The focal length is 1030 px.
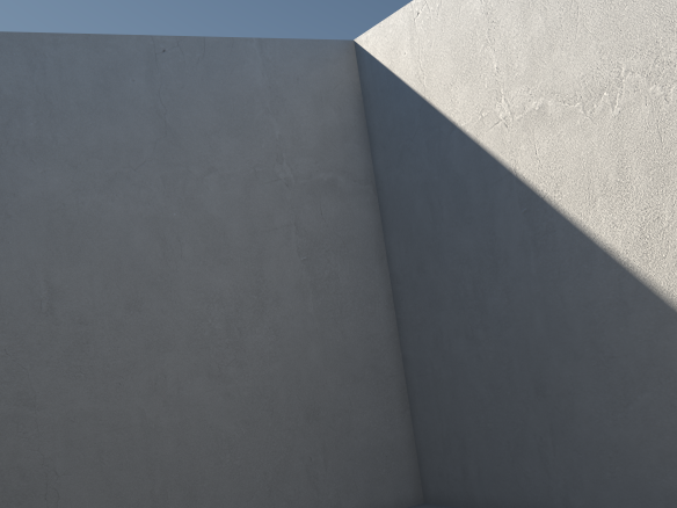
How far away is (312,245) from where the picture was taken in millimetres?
5822

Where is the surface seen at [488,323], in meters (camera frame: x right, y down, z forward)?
(0.77, 0.35, 5.20)

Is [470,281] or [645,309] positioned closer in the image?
[645,309]

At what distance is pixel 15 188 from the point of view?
5.14 meters

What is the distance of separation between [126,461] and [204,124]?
181 cm

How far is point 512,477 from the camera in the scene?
5129mm

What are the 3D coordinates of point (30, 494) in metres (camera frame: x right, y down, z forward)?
(-1.45, 1.14, 4.96)

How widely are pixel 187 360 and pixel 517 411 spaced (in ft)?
5.67

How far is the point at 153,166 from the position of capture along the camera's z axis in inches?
215

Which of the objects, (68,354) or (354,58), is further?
(354,58)

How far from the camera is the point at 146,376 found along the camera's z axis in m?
5.29

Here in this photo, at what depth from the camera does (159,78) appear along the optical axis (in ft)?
18.2

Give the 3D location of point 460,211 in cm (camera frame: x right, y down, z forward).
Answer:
(64, -22, 533)

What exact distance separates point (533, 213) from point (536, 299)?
1.35 feet

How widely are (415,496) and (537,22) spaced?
2.79m

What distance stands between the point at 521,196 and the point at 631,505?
5.00 feet

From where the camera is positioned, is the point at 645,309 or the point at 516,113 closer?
the point at 645,309

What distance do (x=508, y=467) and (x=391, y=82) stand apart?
2230 mm

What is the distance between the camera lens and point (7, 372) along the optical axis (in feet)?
16.4

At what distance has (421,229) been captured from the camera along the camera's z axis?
5675 millimetres

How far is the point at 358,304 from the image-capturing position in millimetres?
5902

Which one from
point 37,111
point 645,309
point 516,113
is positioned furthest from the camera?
point 37,111

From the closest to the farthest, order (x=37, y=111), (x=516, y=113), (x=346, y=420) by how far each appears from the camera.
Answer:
(x=516, y=113)
(x=37, y=111)
(x=346, y=420)
